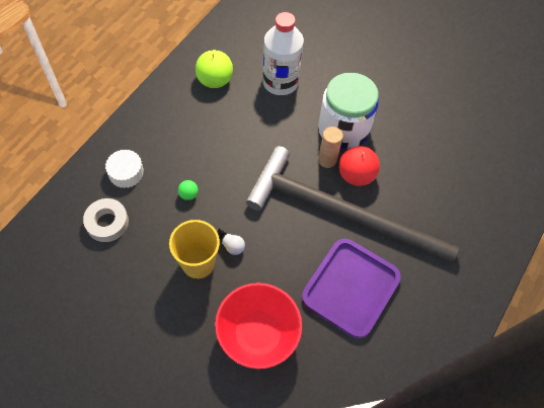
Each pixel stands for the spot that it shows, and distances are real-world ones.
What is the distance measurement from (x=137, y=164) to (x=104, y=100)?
1.32 m

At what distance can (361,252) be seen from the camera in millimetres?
915

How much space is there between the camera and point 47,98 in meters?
2.16

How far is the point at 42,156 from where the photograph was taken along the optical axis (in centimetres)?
204.6

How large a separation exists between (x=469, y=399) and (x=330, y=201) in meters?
0.58

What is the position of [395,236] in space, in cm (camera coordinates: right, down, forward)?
(18.5, 4.8, 91.7)

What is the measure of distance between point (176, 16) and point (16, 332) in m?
1.78

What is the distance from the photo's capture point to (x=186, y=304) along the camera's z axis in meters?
0.87

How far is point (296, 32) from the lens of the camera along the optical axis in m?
0.96

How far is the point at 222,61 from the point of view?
101.3 cm

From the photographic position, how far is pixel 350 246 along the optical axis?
92.1 cm

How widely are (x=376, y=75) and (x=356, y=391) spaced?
551 millimetres

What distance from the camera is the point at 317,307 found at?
0.87 meters

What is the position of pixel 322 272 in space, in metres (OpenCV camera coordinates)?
(0.075, 0.102, 0.901)

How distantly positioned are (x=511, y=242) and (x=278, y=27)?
486 mm

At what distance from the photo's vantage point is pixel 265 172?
95.1 centimetres

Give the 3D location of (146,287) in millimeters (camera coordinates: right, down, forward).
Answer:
(-186, 123, 883)
